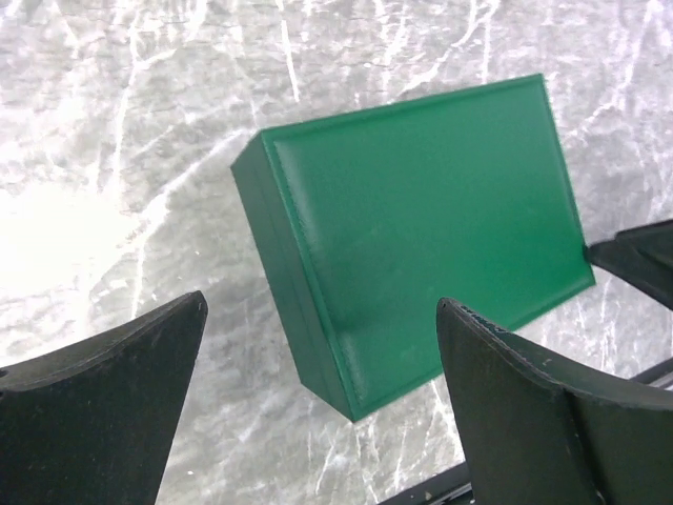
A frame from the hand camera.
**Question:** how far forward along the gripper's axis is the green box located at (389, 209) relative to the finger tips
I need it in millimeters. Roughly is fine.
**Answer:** 95 millimetres or so.

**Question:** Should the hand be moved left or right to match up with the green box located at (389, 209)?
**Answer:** Pretty sure it's right.

